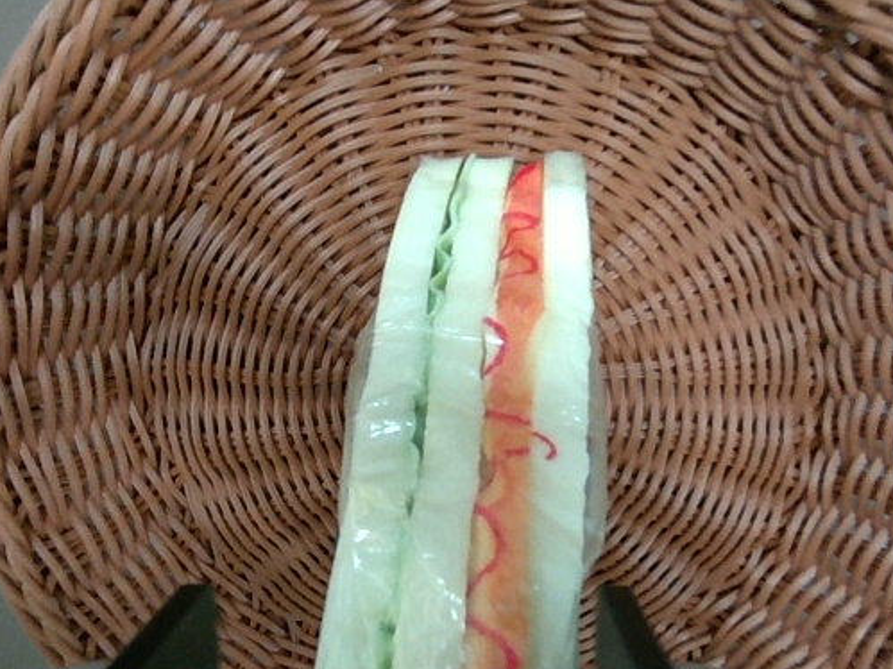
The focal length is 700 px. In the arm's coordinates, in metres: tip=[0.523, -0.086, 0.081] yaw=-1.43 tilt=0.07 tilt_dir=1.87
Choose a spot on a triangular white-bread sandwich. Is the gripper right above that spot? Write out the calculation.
Triangular white-bread sandwich: pixel (353, 660)
Where the gripper would land: (411, 601)
Offset right in the image ≈ -0.005 m
Offset up in the image ≈ 0.010 m, ignoring height (the point only appears below the landing spot because of the viewpoint)
Image right, in the arm's axes = (cos(yaw), sin(yaw)) = (cos(-1.43), sin(-1.43)) = (0.140, -0.990)
Image up, in the arm's axes = (-sin(yaw), cos(yaw)) = (0.990, 0.140)
Move = offset right × image right + offset up × image up = -0.005 × (0.140, -0.990) + 0.010 × (0.990, 0.140) = (0.009, 0.006) m
Goal = tip + move = (0.523, -0.086) + (0.009, 0.006) = (0.532, -0.080) m
Distance to move = √(0.009² + 0.006²) = 0.011 m
Lined up (within 0.02 m)? 0.011 < 0.02, so yes
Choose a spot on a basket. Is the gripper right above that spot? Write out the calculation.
Basket: pixel (210, 124)
Where the gripper would land: (411, 601)
Offset right in the image ≈ -0.066 m
Offset up in the image ≈ 0.119 m
Image right, in the arm's axes = (cos(yaw), sin(yaw)) = (cos(-1.43), sin(-1.43)) = (0.140, -0.990)
Image up, in the arm's axes = (-sin(yaw), cos(yaw)) = (0.990, 0.140)
Move = offset right × image right + offset up × image up = -0.066 × (0.140, -0.990) + 0.119 × (0.990, 0.140) = (0.109, 0.082) m
Goal = tip + move = (0.523, -0.086) + (0.109, 0.082) = (0.632, -0.004) m
Distance to move = √(0.109² + 0.082²) = 0.136 m
Lined up (within 0.02 m)? 0.136 ≥ 0.02, so no
